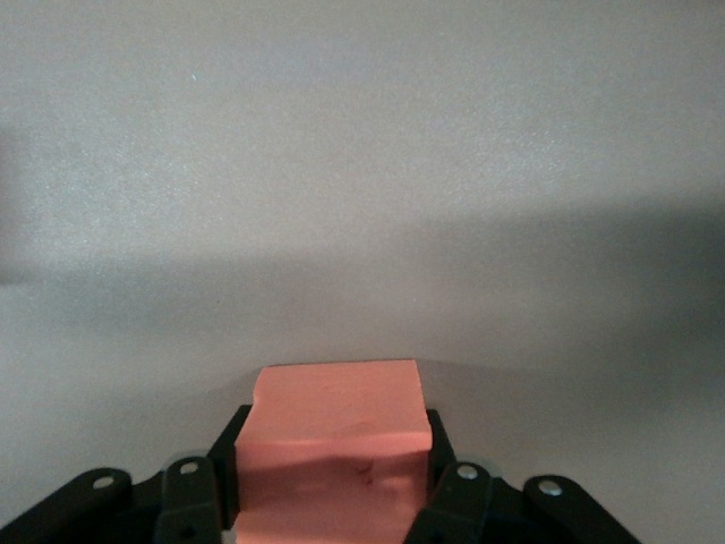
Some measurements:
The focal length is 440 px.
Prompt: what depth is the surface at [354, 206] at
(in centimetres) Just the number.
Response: 17.0

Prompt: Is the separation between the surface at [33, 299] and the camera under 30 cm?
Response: Yep

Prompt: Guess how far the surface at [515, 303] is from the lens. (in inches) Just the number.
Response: 6.9

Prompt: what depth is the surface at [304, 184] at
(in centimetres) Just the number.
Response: 16.9

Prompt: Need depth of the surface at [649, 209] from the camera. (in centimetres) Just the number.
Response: 17.0

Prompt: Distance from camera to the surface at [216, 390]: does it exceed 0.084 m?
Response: Yep

